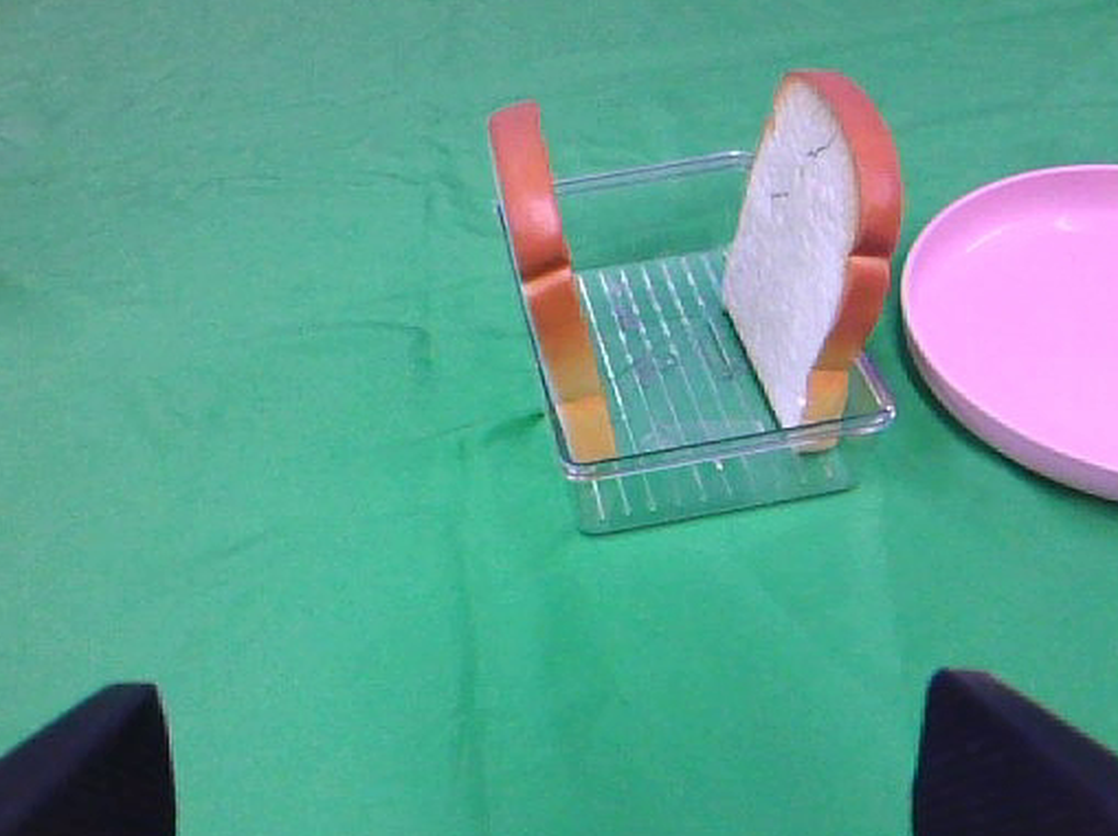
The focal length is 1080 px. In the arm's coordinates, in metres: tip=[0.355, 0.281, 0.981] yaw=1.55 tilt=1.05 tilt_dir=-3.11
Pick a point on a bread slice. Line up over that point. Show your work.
Bread slice: at (820, 213)
Spot straight below the gripper: below the picture
Gap right in the picture ≈ 0.099 m
Gap up in the picture ≈ 0.289 m
Picture right, in the arm's axes = (cos(yaw), sin(yaw)) = (cos(1.55), sin(1.55)) = (0.021, 1.000)
Picture up, in the arm's axes = (-sin(yaw), cos(yaw)) = (-1.000, 0.021)
Move = gap right · picture right + gap up · picture up = 0.099 · (0.021, 1.000) + 0.289 · (-1.000, 0.021) = (-0.287, 0.105) m
Target = tip + move = (0.355, 0.281) + (-0.287, 0.105) = (0.068, 0.386) m
Distance to move = √((-0.287)² + 0.105²) = 0.306 m
Lined up to begin with (within 0.02 m)? 0.306 ≥ 0.02, so no
